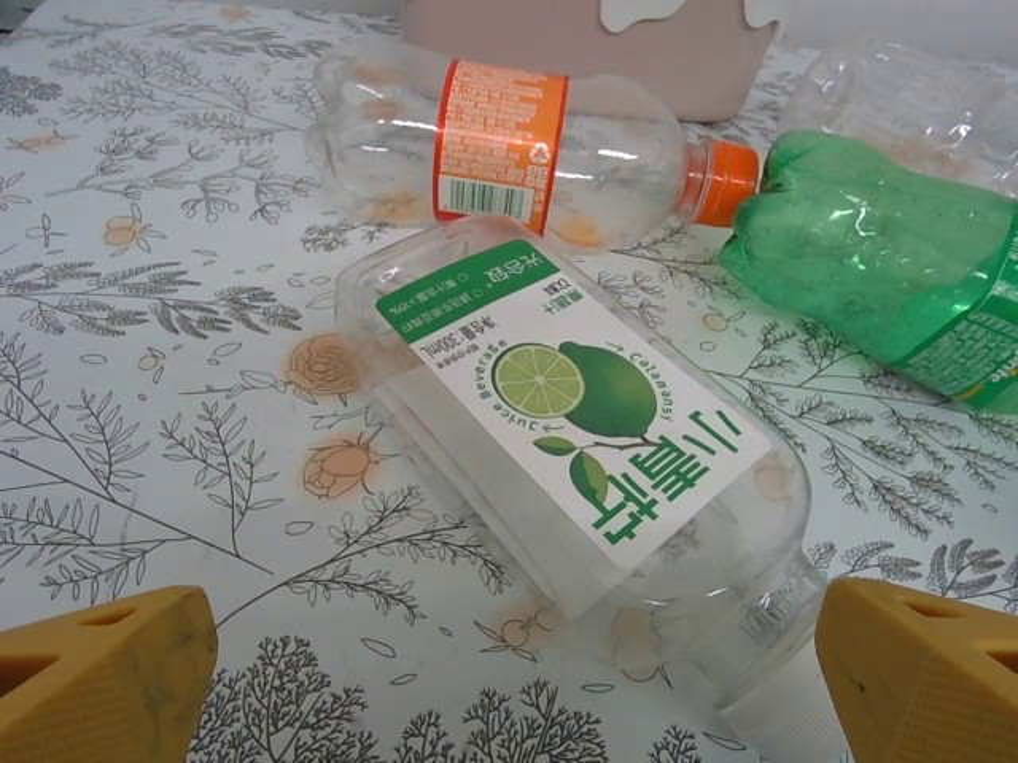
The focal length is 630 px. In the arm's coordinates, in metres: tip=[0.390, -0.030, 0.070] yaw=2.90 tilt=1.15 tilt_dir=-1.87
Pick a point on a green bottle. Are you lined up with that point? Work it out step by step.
Green bottle: at (889, 255)
Going straight down, the gripper lands at: (486, 718)
Error right in the picture ≈ 0.124 m
Error up in the picture ≈ 0.123 m
Picture right, in the arm's axes = (cos(yaw), sin(yaw)) = (cos(2.90), sin(2.90)) = (-0.971, 0.239)
Picture up, in the arm's axes = (-sin(yaw), cos(yaw)) = (-0.239, -0.971)
Move = error right × picture right + error up × picture up = 0.124 × (-0.971, 0.239) + 0.123 × (-0.239, -0.971) = (-0.150, -0.090) m
Goal = tip + move = (0.390, -0.030) + (-0.150, -0.090) = (0.240, -0.120) m
Length of the move = √((-0.150)² + (-0.090)²) = 0.175 m
Lined up (within 0.02 m)? 0.175 ≥ 0.02, so no
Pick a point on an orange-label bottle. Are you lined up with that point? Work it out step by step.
Orange-label bottle: at (509, 143)
Going straight down, the gripper lands at: (486, 718)
Error right in the picture ≈ 0.003 m
Error up in the picture ≈ 0.160 m
Picture right, in the arm's axes = (cos(yaw), sin(yaw)) = (cos(2.90), sin(2.90)) = (-0.971, 0.239)
Picture up, in the arm's axes = (-sin(yaw), cos(yaw)) = (-0.239, -0.971)
Move = error right × picture right + error up × picture up = 0.003 × (-0.971, 0.239) + 0.160 × (-0.239, -0.971) = (-0.041, -0.155) m
Goal = tip + move = (0.390, -0.030) + (-0.041, -0.155) = (0.349, -0.185) m
Length of the move = √((-0.041)² + (-0.155)²) = 0.160 m
Lined up (within 0.02 m)? 0.160 ≥ 0.02, so no
